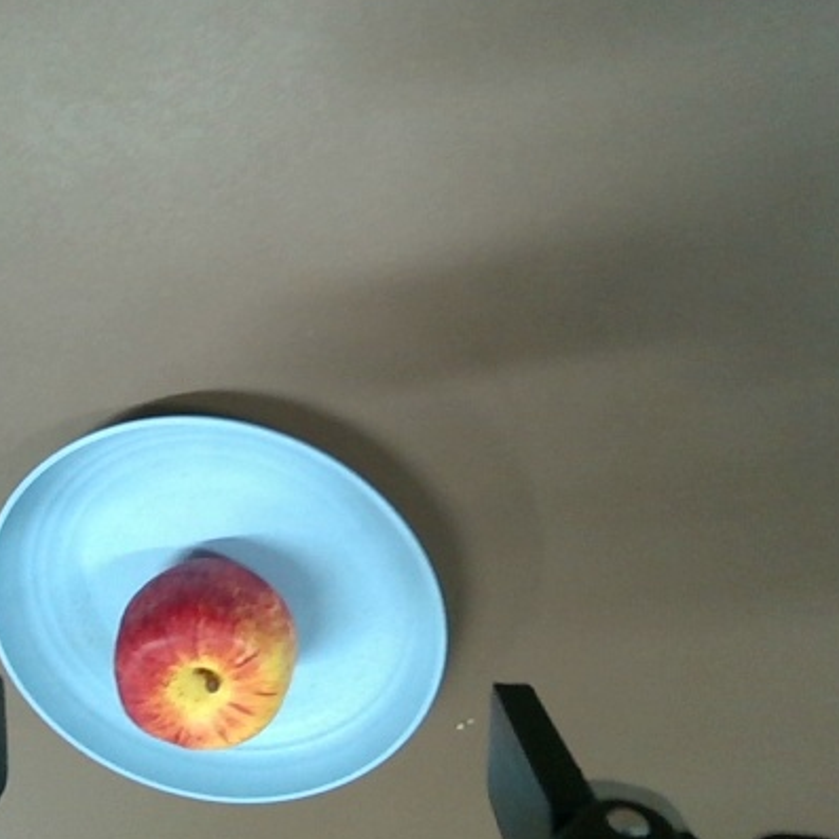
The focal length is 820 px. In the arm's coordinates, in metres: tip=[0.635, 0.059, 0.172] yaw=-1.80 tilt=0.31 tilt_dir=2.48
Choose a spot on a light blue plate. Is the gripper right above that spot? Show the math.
Light blue plate: at (140, 495)
Spot straight below the gripper: (332, 417)
Offset right in the picture ≈ -0.083 m
Offset up in the picture ≈ -0.038 m
Picture right, in the arm's axes = (cos(yaw), sin(yaw)) = (cos(-1.80), sin(-1.80)) = (-0.227, -0.974)
Picture up, in the arm's axes = (-sin(yaw), cos(yaw)) = (0.974, -0.227)
Move = offset right × picture right + offset up × picture up = -0.083 × (-0.227, -0.974) + (-0.038) × (0.974, -0.227) = (-0.018, 0.089) m
Goal = tip + move = (0.635, 0.059) + (-0.018, 0.089) = (0.617, 0.148) m
Length of the move = √((-0.018)² + 0.089²) = 0.091 m
Lined up (within 0.02 m)? 0.091 ≥ 0.02, so no
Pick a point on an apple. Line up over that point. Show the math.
Apple: at (206, 643)
Spot straight below the gripper: (332, 417)
Offset right in the picture ≈ -0.042 m
Offset up in the picture ≈ -0.067 m
Picture right, in the arm's axes = (cos(yaw), sin(yaw)) = (cos(-1.80), sin(-1.80)) = (-0.227, -0.974)
Picture up, in the arm's axes = (-sin(yaw), cos(yaw)) = (0.974, -0.227)
Move = offset right × picture right + offset up × picture up = -0.042 × (-0.227, -0.974) + (-0.067) × (0.974, -0.227) = (-0.056, 0.056) m
Goal = tip + move = (0.635, 0.059) + (-0.056, 0.056) = (0.579, 0.115) m
Length of the move = √((-0.056)² + 0.056²) = 0.079 m
Already lined up (within 0.02 m)? 0.079 ≥ 0.02, so no
